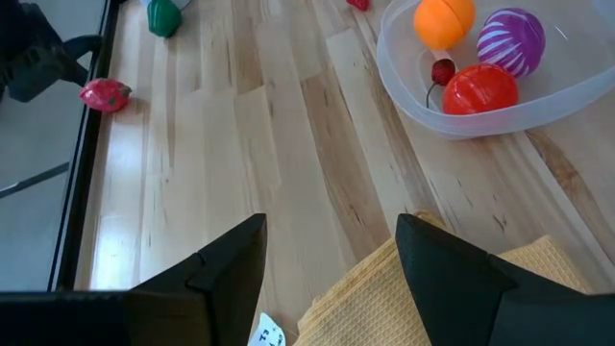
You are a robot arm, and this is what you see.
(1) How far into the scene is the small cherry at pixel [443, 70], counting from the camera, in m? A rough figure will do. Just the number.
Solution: 0.29
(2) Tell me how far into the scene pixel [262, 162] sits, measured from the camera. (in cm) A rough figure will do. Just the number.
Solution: 34
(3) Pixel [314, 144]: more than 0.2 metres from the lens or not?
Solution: yes
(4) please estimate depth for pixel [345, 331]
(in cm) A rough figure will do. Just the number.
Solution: 22
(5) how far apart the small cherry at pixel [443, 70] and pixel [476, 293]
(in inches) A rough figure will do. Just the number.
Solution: 11
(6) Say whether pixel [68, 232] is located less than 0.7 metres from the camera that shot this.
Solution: yes
